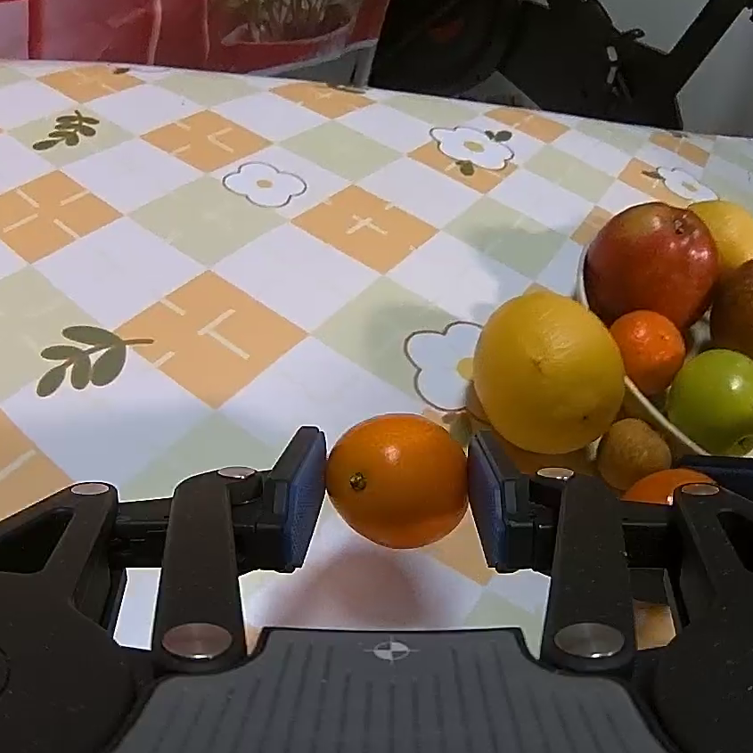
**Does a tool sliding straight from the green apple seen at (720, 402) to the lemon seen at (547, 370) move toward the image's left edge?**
Yes.

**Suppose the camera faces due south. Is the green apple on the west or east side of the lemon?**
West.

